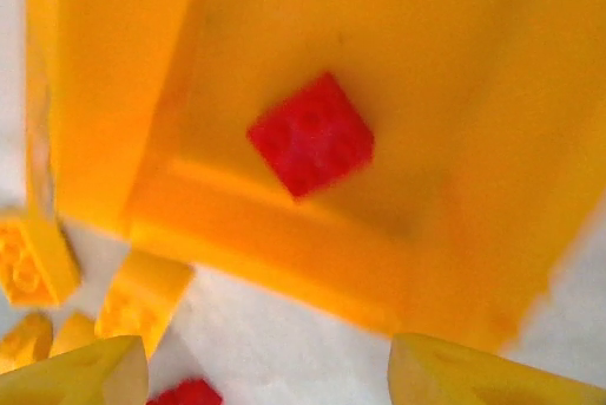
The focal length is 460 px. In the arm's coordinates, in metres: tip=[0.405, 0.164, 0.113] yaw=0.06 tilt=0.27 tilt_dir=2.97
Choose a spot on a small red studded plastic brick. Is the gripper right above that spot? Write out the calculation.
Small red studded plastic brick: at (311, 137)
Spot straight below the gripper: (328, 181)
Offset right in the picture ≈ -0.004 m
Offset up in the picture ≈ 0.024 m
Picture right, in the arm's axes = (cos(yaw), sin(yaw)) = (cos(0.06), sin(0.06)) = (0.998, 0.060)
Picture up, in the arm's axes = (-sin(yaw), cos(yaw)) = (-0.060, 0.998)
Move = offset right × picture right + offset up × picture up = -0.004 × (0.998, 0.060) + 0.024 × (-0.060, 0.998) = (-0.005, 0.024) m
New position = tip + move = (0.405, 0.164) + (-0.005, 0.024) = (0.400, 0.188) m
Length of the move = √((-0.005)² + 0.024²) = 0.025 m
Lined up (within 0.02 m)? 0.025 ≥ 0.02, so no
